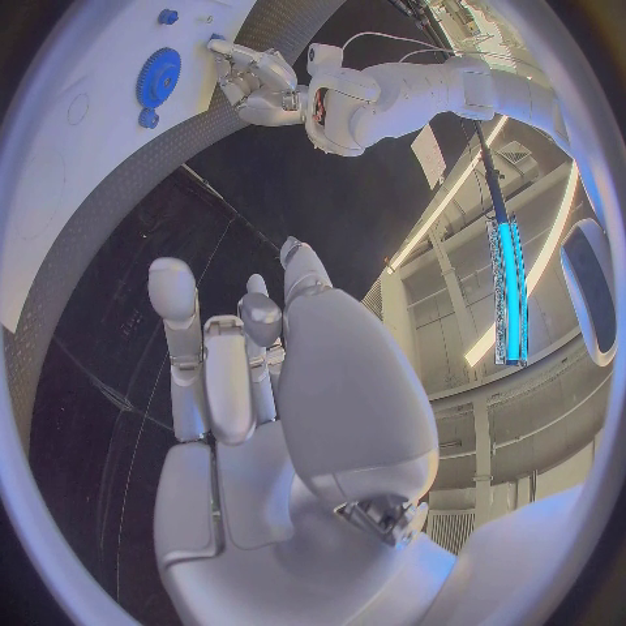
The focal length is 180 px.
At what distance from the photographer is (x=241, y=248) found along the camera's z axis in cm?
81.9

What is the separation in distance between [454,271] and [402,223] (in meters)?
1.685

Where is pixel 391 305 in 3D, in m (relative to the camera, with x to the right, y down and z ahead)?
(1.191, -0.073, 2.328)

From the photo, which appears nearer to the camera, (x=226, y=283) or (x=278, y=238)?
(x=226, y=283)

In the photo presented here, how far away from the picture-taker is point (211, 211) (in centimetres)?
73.2

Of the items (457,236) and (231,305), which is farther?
(457,236)

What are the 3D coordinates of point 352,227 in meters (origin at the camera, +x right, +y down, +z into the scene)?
(0.275, -0.415, 1.009)

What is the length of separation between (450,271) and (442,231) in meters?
1.107

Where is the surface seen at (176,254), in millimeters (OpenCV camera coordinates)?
(-554, -194, 608)

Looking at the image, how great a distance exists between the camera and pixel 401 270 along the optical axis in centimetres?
291.2

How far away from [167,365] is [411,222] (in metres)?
1.512

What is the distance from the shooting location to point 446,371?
202.4cm

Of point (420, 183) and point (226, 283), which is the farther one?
point (420, 183)

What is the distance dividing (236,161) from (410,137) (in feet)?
3.248

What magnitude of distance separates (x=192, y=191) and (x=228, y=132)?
462mm

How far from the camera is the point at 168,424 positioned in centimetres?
50.0

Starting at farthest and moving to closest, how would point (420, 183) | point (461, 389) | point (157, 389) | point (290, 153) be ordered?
point (461, 389), point (420, 183), point (290, 153), point (157, 389)

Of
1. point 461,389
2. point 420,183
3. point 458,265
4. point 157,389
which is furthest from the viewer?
point 458,265

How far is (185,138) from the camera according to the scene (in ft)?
0.716

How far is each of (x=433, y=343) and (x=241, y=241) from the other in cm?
288.7

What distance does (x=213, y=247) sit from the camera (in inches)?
28.64

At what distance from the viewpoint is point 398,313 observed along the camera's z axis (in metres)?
2.408

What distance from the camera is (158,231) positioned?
56.0 cm
